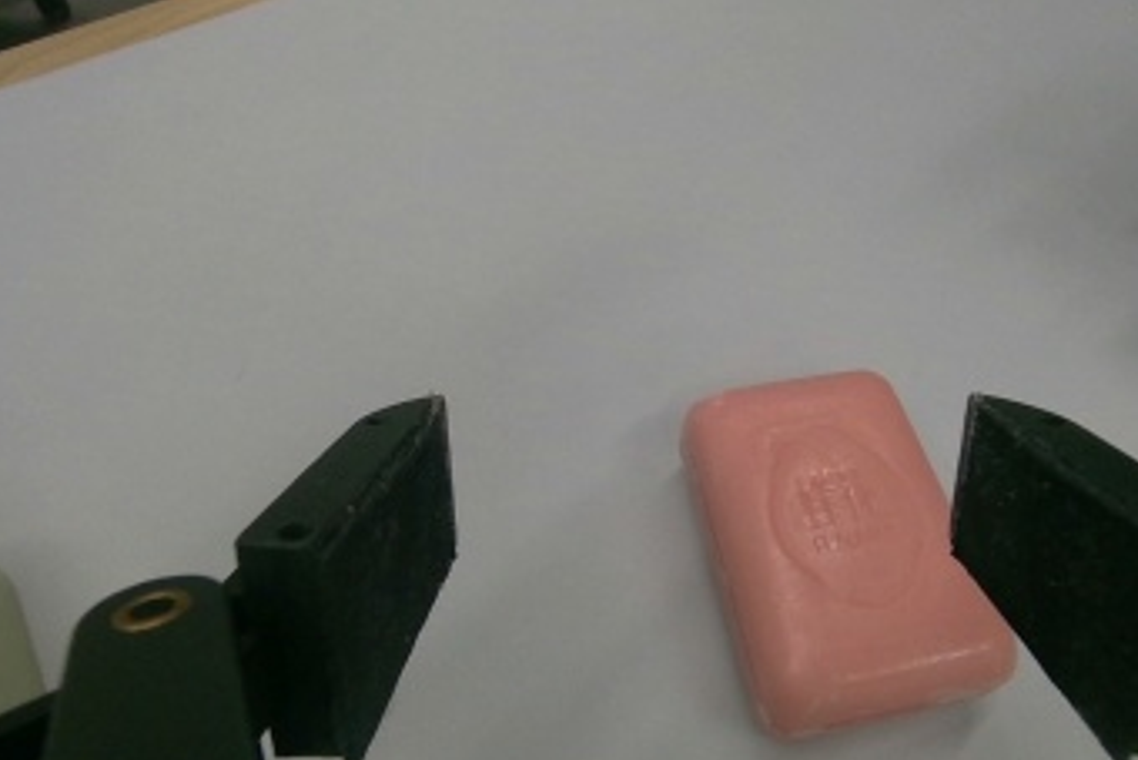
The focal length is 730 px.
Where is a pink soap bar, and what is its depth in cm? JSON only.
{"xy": [871, 631], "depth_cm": 14.0}
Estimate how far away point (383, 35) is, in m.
0.313
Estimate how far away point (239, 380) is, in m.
0.206
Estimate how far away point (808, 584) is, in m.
0.144
